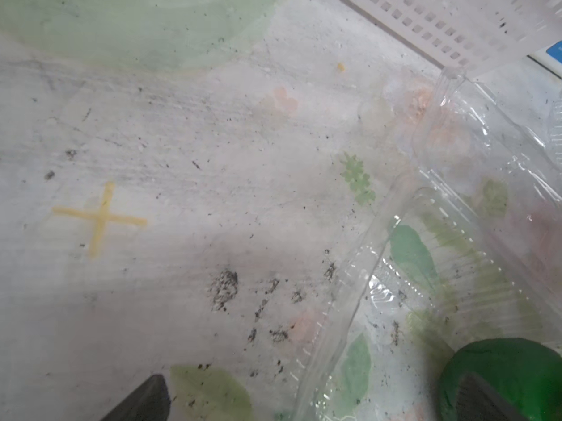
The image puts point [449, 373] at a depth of 16 cm.
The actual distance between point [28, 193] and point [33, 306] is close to 4 cm.
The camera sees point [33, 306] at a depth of 12 cm.
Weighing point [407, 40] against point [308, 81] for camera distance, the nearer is point [308, 81].
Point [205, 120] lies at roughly 17 cm from the camera.
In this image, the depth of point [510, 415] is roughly 7 cm.
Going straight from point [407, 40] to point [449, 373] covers 24 cm.
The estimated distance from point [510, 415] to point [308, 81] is 19 cm.
